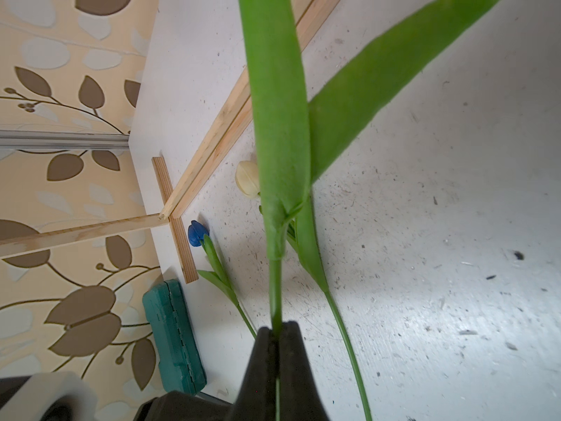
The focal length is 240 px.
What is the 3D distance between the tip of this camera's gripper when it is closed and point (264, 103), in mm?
83

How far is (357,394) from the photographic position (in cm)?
24.3

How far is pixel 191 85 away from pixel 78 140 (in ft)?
1.776

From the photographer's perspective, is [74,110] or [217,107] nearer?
[217,107]

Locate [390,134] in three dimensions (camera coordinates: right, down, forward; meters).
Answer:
(0.084, -0.054, 0.183)

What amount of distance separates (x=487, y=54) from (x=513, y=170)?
65mm

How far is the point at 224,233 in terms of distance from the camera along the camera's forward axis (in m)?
0.382

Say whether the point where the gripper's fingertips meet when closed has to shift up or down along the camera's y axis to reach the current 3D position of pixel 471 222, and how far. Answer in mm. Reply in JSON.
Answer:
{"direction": "up", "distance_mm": 41}

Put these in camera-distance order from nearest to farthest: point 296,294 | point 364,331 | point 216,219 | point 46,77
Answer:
1. point 364,331
2. point 296,294
3. point 216,219
4. point 46,77

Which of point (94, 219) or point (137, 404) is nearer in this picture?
point (137, 404)

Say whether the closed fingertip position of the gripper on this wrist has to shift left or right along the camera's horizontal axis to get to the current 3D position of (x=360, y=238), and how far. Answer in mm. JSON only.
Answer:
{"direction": "right", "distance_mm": 73}

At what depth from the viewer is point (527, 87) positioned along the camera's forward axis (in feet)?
0.427

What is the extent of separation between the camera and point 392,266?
7.76 inches

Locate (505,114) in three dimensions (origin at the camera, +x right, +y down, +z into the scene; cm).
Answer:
(12.9, -5.1, 13.8)

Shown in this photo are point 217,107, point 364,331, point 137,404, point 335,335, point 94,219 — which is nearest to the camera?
point 364,331

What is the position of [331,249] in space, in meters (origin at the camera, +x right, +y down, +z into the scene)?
(0.051, 0.036, 0.237)

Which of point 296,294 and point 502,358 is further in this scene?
point 296,294

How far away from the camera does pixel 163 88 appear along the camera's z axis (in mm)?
473

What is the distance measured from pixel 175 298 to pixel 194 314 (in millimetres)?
60

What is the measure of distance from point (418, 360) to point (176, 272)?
0.537m

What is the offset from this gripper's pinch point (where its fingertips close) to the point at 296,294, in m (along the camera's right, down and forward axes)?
(0.021, 0.045, 0.187)

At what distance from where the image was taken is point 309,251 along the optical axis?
243 mm

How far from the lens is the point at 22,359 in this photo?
0.497m

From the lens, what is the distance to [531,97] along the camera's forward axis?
130 millimetres

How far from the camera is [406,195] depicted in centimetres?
18.2

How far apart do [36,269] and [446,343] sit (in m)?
0.810
